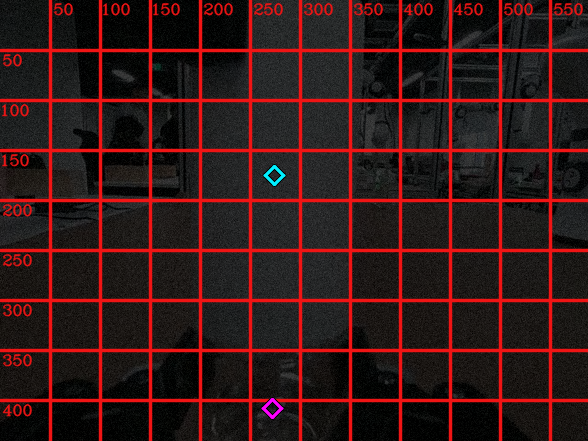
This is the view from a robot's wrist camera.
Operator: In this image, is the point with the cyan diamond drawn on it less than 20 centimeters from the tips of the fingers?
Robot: Yes
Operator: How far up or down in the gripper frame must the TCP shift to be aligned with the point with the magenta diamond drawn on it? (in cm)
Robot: Down by 0.5 centimeters
